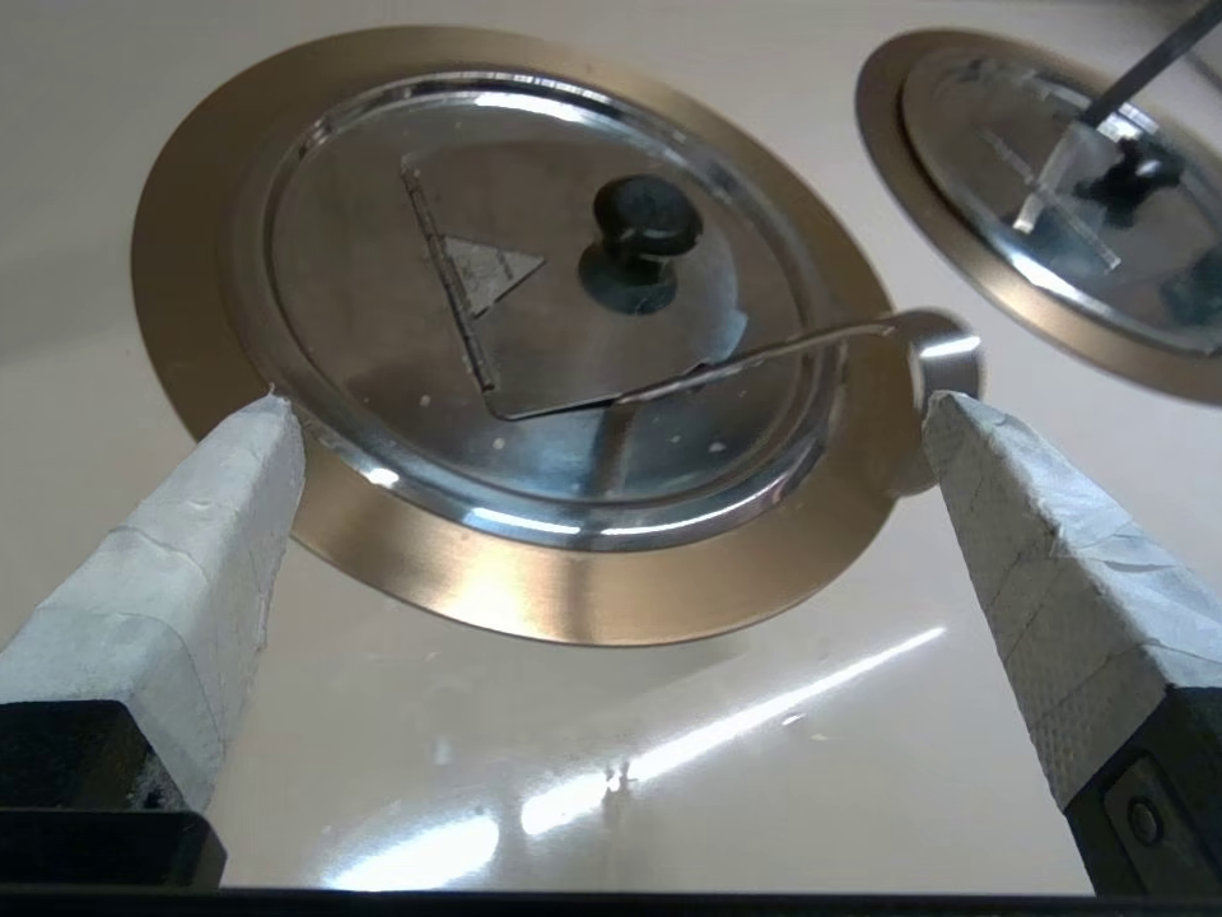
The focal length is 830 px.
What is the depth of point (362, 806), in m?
0.20
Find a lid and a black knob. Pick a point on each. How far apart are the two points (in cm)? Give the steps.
Lid: pixel (1106, 212), depth ~ 45.8 cm
Black knob: pixel (1146, 170), depth ~ 46.4 cm
Gap across the image ~ 3.7 cm
Depth gap = 46.4 - 45.8 = 0.6 cm
Straight-line distance = sqrt(gap across the image**2 + depth gap**2) = sqrt(3.7**2 + 0.6**2) = 3.7 cm
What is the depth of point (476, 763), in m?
0.22
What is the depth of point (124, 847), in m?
0.06
